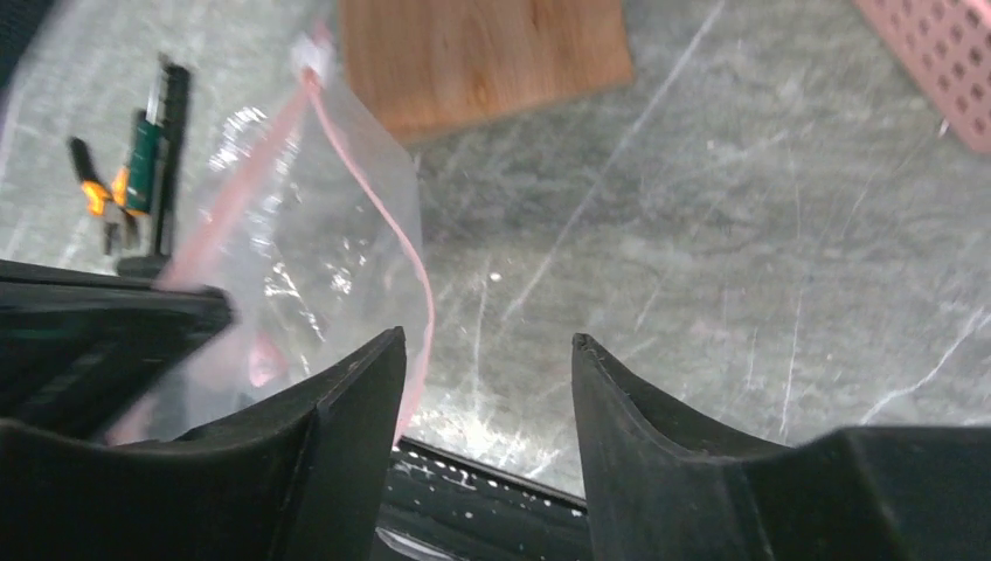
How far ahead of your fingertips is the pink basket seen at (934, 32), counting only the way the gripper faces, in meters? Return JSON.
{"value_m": 0.187}
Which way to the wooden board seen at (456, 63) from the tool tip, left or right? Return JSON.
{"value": "left"}
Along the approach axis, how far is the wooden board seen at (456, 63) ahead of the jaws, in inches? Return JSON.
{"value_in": 11.4}
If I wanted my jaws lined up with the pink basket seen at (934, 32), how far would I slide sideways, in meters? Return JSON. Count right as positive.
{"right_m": 0.230}
